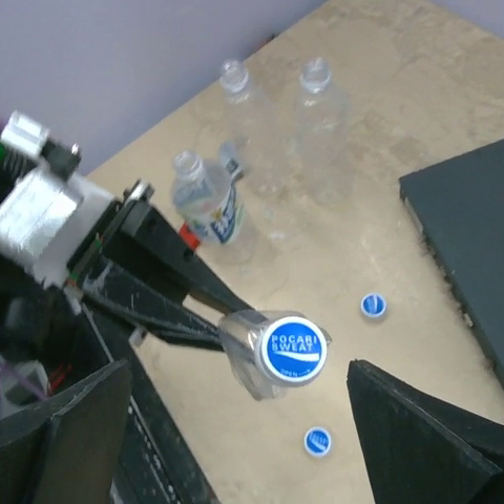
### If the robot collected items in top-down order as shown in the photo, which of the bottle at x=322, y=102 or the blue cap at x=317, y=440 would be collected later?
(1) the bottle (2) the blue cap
(2)

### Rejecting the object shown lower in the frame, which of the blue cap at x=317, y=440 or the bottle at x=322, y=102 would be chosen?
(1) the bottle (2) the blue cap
(1)

